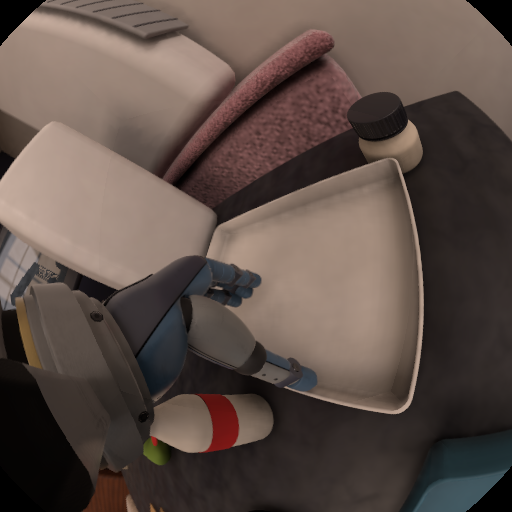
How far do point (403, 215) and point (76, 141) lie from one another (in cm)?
48.2

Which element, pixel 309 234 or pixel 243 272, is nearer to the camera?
pixel 243 272

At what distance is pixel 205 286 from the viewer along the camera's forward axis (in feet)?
0.33

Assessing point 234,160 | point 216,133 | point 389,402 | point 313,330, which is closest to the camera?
point 389,402

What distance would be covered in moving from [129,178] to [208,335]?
340 millimetres

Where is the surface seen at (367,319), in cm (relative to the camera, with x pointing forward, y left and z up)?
(12.8, -8.3, -4.7)

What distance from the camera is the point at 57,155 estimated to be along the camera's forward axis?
0.607 feet

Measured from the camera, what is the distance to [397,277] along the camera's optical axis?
12.2cm

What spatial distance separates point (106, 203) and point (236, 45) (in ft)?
1.68

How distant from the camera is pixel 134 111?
1.030ft

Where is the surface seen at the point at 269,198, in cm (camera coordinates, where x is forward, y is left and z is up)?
(30.1, -2.1, 8.9)

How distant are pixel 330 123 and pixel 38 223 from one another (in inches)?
20.24

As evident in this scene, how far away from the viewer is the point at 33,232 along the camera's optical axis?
0.533ft

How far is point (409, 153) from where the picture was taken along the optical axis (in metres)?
0.12

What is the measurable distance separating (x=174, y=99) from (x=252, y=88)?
0.18m

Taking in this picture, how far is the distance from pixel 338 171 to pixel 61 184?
412 mm

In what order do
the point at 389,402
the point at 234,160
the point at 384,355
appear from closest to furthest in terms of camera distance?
1. the point at 389,402
2. the point at 384,355
3. the point at 234,160

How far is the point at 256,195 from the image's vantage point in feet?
1.10

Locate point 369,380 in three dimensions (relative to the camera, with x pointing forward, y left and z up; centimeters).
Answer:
(10.5, -7.9, -8.7)

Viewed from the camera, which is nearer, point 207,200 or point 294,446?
point 294,446

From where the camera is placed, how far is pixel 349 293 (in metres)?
0.15

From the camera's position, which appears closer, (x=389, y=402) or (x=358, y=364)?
(x=389, y=402)

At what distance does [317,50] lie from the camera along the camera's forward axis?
0.531 ft
